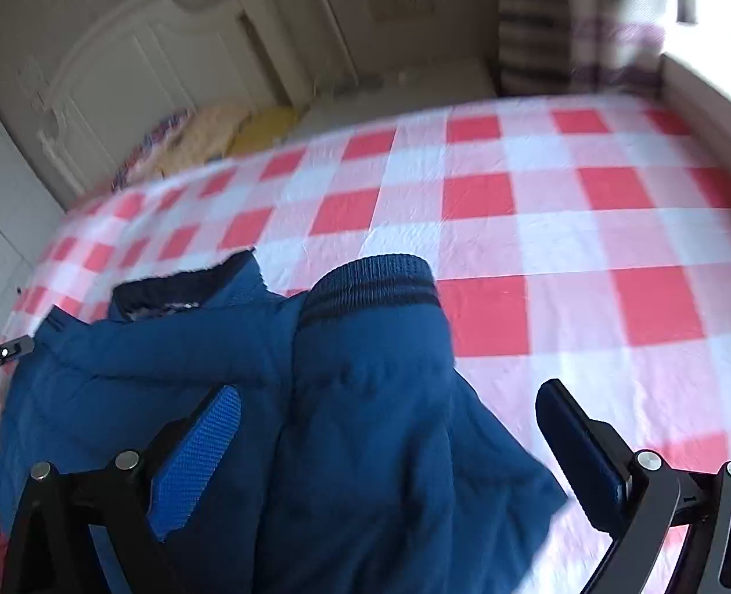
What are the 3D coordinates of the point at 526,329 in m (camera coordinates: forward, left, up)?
(0.190, -0.092, -0.019)

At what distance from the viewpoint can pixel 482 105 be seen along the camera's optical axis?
349mm

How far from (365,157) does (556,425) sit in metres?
0.332

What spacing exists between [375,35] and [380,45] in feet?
0.110

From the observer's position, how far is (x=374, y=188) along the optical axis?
320 millimetres

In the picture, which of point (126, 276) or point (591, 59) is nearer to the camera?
point (591, 59)

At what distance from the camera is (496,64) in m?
0.774

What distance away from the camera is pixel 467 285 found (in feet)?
0.730

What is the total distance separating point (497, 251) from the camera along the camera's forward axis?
229mm

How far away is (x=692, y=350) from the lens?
0.449 feet

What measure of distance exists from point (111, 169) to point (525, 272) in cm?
181.0

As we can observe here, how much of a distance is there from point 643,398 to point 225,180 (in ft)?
1.694

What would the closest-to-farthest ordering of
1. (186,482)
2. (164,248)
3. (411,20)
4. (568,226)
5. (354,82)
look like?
(186,482)
(568,226)
(164,248)
(411,20)
(354,82)

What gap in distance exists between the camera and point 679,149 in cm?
21.4

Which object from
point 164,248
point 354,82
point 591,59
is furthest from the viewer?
point 354,82

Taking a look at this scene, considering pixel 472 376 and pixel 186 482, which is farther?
pixel 472 376

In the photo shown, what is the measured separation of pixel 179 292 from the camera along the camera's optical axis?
0.922 feet

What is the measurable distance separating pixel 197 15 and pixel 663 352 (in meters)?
1.289

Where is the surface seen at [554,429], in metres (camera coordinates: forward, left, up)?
(0.091, -0.056, -0.041)

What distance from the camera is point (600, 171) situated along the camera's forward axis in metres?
0.235

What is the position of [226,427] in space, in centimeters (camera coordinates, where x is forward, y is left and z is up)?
(10.6, 4.6, -4.3)

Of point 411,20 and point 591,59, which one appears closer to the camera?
point 591,59

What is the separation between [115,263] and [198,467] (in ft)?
1.734
